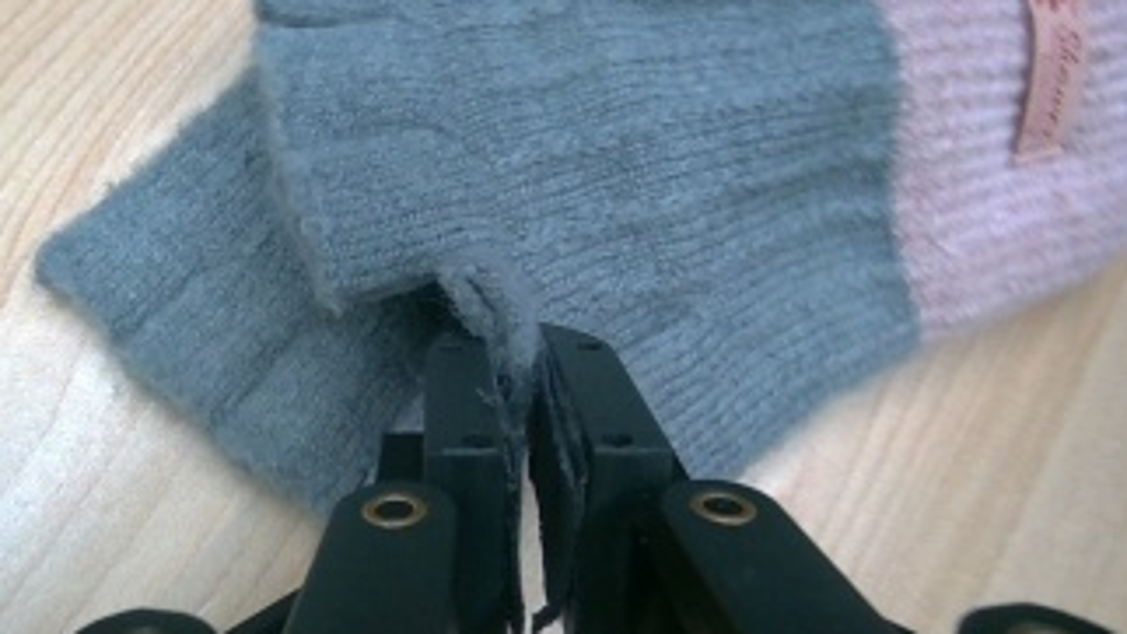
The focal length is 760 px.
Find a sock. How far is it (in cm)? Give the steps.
Location: (691, 169)
Opposite edges: (47, 246), (1121, 246)
Span in pixels = 1121 - 47 = 1074 px
Physical span ≈ 20.9 cm
Distance from the camera = focal length · physical span / span in pixels = 760 · 20.9 / 1074 = 14.8 cm
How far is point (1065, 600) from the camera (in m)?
0.138
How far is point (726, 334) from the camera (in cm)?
13.2
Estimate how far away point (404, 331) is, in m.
0.124
